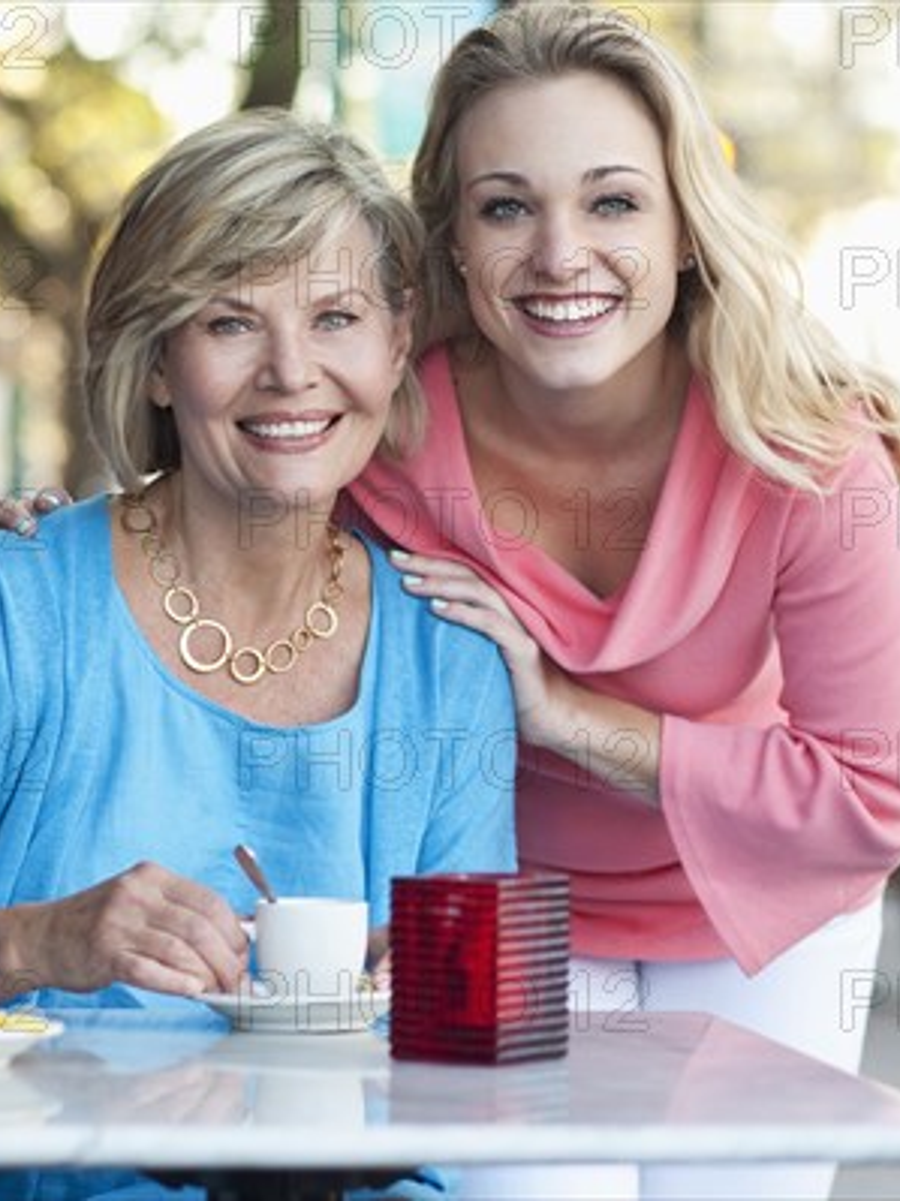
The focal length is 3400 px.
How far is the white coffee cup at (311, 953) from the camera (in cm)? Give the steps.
Opposite edges: (254, 947), (368, 947)
Actual span ≈ 11.2 cm
Apparent span = 368 - 254 = 114 px
Depth = focal length · actual span / apparent span = 3400 · 11.2 / 114 = 334.0 cm
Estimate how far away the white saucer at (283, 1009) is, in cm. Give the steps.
Opposite edges: (201, 1001), (389, 998)
Actual span ≈ 18.2 cm
Apparent span = √((389 - 201)² + (1001 - 998)²) = 188 px
Depth = focal length · actual span / apparent span = 3400 · 18.2 / 188 = 329.1 cm
